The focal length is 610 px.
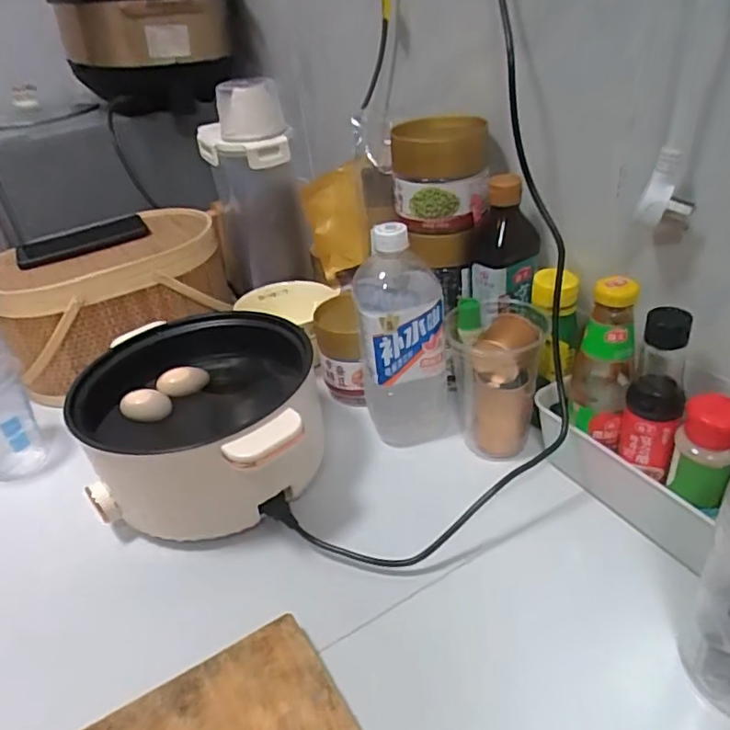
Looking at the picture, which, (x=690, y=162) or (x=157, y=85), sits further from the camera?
(x=157, y=85)

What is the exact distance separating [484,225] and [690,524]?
0.31 m

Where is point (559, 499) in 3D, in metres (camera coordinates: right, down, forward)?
(0.175, 0.121, 0.545)

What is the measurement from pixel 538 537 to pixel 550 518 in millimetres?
24

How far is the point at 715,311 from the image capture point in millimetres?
446

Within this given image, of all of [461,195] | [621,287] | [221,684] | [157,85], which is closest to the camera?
[221,684]

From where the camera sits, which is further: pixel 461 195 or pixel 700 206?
pixel 461 195

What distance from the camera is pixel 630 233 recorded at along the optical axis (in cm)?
49.5

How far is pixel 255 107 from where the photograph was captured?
0.68m

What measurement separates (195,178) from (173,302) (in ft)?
1.37

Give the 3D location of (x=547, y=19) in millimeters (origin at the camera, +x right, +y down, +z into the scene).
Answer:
(152, -287, 503)

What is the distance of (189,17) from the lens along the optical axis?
2.738 feet

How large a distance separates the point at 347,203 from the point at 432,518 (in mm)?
386

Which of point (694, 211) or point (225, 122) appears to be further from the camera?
point (225, 122)

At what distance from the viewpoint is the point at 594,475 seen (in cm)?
54.0

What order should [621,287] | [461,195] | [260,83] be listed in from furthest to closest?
[260,83], [461,195], [621,287]

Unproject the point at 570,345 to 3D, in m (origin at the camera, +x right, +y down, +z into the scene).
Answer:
(0.191, -0.018, 0.562)

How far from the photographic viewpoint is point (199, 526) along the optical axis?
531 millimetres

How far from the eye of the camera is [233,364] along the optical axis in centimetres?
64.0

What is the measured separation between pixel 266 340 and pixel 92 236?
0.35m

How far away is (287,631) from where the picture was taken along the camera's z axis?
1.483 feet

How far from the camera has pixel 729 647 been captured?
37.1 cm

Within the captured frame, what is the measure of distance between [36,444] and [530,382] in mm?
538
